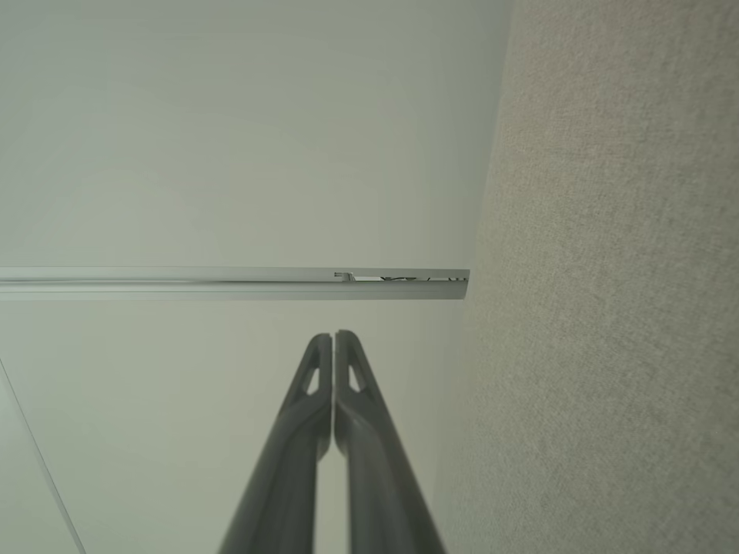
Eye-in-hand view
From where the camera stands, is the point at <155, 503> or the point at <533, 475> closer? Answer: The point at <533, 475>
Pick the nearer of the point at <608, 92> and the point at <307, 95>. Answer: The point at <608, 92>
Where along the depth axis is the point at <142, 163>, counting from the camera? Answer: 63.1 cm
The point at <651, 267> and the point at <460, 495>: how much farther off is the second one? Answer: 20.5 cm
